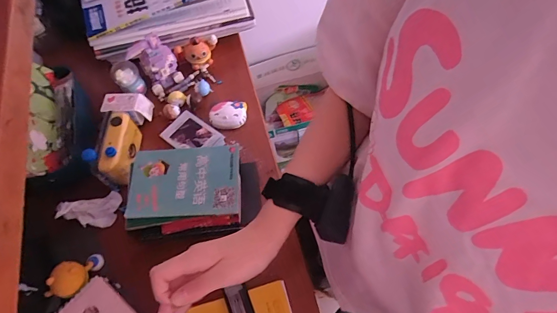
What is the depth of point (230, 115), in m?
0.604
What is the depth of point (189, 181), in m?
0.465
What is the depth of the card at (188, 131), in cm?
60.0
